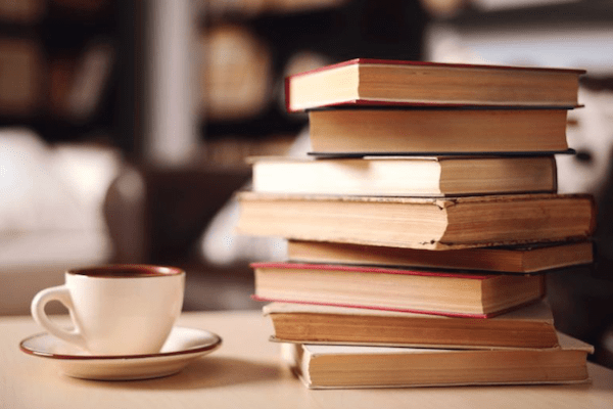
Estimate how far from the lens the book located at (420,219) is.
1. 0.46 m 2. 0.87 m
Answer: 2
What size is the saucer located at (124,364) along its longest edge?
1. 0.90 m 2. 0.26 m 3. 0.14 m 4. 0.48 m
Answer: 3
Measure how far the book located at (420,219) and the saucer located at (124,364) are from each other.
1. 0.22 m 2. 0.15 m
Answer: 1
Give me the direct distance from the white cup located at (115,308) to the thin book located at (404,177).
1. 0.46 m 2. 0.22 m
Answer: 2
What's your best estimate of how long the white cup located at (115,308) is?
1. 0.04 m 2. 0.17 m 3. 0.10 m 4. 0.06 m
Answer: 3
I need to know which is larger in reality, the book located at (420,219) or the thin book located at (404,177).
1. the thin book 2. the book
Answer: 2
